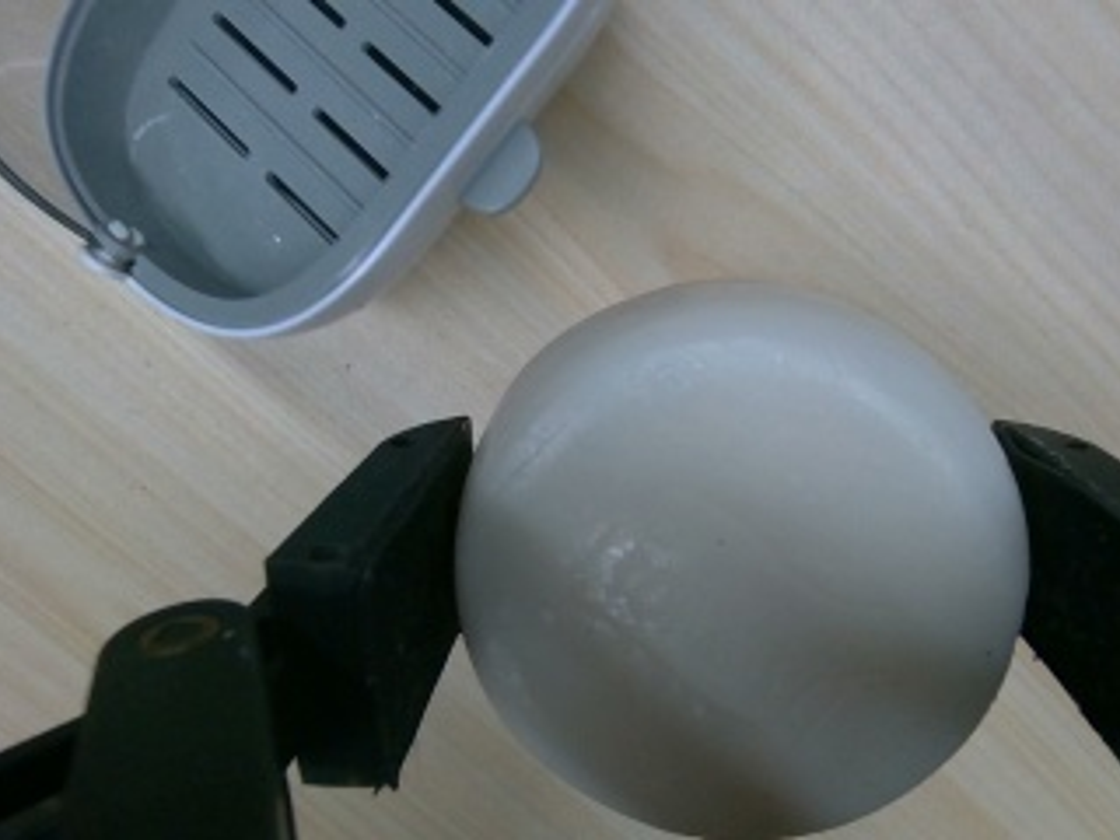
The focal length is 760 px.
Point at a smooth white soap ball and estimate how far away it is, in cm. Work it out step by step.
Position in the image: (743, 519)
Edge pixels: (460, 561), (1027, 561)
Apparent size = 1027 - 460 = 567 px
True size ≈ 5.8 cm
Depth = focal length · true size / apparent size = 760 · 5.8 / 567 = 7.8 cm
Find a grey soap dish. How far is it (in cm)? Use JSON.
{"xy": [260, 141], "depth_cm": 15.6}
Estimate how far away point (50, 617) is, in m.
0.215
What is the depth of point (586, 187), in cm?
19.1
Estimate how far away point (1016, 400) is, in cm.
20.2
